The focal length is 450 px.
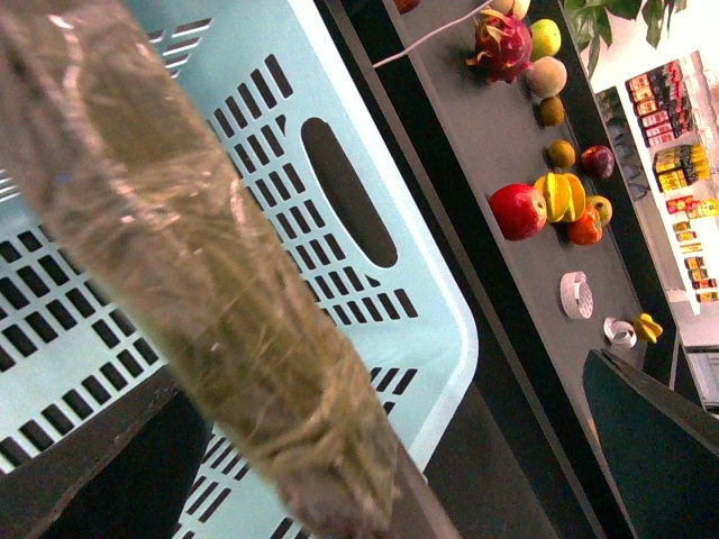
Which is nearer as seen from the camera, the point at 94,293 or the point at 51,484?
the point at 51,484

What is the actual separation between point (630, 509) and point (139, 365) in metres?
0.331

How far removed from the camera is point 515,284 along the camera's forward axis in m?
0.650

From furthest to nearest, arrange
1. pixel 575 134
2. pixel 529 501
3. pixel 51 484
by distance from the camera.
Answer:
1. pixel 575 134
2. pixel 529 501
3. pixel 51 484

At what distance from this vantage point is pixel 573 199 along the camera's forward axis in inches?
36.94

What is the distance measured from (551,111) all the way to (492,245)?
54.9cm

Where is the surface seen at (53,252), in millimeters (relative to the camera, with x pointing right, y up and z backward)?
(-211, 16, -307)

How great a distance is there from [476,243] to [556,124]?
558 mm

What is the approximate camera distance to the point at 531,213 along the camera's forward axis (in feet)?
2.401

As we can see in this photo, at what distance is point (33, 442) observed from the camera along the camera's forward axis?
0.934 feet

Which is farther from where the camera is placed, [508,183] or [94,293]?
[508,183]

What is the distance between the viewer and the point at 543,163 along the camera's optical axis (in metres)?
1.012

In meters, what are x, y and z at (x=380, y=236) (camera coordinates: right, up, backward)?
(0.014, 0.026, -0.303)

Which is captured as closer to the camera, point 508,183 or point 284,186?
point 284,186

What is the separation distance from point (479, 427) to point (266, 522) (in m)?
0.459

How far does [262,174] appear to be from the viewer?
0.319 meters

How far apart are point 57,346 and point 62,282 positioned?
44 millimetres

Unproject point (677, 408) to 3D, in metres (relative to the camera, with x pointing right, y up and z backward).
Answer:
(0.055, -0.023, -0.077)

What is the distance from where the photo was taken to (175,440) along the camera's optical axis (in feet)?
0.271

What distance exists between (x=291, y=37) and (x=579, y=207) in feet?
2.826

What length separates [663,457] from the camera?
0.254 ft

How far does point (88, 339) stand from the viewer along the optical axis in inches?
12.37

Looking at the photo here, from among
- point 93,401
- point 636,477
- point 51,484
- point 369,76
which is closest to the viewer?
point 51,484
